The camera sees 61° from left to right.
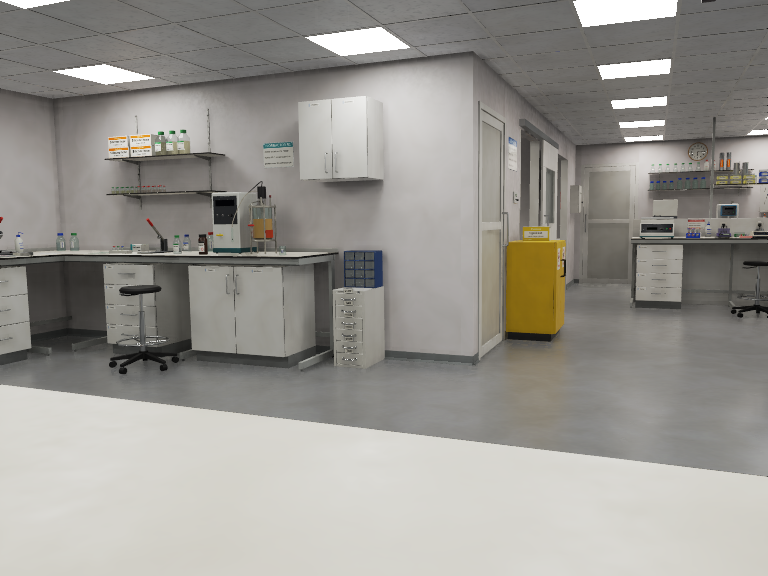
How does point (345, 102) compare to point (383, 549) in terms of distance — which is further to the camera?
point (345, 102)

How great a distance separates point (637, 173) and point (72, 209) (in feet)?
28.954

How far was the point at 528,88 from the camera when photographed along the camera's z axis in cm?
643.5

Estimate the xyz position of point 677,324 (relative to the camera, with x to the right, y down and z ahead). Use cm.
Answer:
(319.5, 39.7, 708.9)

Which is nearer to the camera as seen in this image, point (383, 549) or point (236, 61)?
point (383, 549)

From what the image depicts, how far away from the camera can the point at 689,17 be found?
4211 millimetres

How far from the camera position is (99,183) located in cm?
653.1

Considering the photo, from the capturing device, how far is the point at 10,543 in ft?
1.792

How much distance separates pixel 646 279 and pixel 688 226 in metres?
1.030

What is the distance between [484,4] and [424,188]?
1632mm

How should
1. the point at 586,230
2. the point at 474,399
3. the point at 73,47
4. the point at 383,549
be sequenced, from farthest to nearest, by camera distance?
the point at 586,230 → the point at 73,47 → the point at 474,399 → the point at 383,549

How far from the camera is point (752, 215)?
10.558 metres

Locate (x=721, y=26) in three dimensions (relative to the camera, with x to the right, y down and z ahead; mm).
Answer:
(2291, -1775, 4420)

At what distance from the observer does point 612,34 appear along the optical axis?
180.20 inches

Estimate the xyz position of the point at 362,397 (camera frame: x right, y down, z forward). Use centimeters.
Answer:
(-14.3, 72.6, 431.9)

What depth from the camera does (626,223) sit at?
11.310 meters

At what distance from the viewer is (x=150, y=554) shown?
1.723 feet

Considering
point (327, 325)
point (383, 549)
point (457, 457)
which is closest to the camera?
point (383, 549)

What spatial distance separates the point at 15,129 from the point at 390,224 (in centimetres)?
384.9

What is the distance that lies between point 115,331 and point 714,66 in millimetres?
5703

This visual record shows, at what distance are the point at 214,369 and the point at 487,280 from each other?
95.11 inches

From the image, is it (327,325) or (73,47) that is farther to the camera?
(327,325)

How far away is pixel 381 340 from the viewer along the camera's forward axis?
5.435 meters
